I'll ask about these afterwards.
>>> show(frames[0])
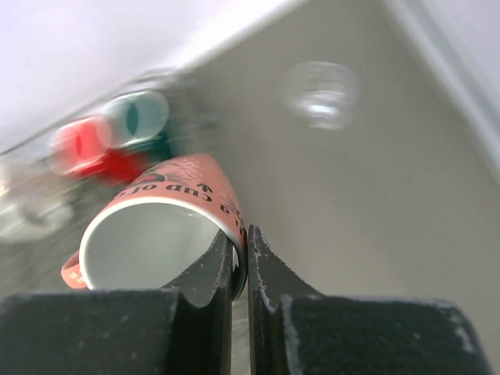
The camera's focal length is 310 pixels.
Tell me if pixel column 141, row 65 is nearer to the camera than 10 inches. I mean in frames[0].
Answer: No.
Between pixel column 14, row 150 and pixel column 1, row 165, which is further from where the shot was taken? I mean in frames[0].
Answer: Pixel column 14, row 150 is further.
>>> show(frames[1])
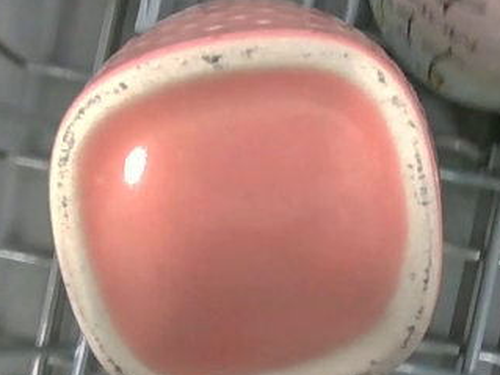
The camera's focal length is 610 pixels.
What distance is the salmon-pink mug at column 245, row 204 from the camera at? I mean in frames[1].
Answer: Depth: 3.0 inches.
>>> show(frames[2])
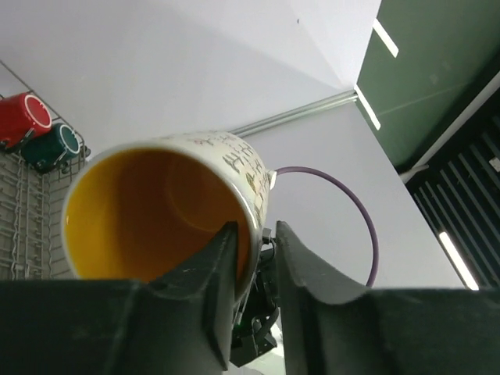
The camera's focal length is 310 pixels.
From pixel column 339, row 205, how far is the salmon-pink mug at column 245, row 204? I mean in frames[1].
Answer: My estimate is 0.5 inches.
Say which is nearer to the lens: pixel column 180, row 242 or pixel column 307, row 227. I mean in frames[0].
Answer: Pixel column 180, row 242, it seems.
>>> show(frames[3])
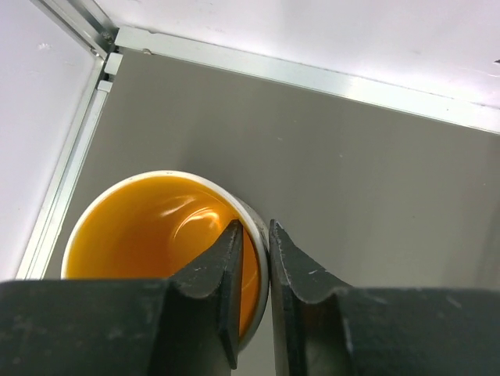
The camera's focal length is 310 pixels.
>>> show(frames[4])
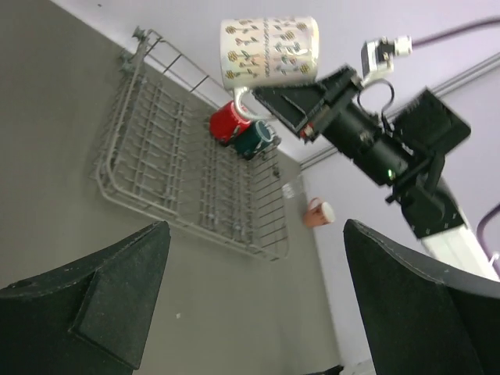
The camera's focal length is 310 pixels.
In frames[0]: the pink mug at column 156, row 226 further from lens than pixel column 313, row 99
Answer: No.
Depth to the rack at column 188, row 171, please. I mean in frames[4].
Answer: 27.7 inches or so.
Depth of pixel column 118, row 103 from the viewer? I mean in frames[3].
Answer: 10.8 inches, roughly.
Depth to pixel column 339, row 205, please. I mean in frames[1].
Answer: The camera is 3.0 inches from pixel column 339, row 205.
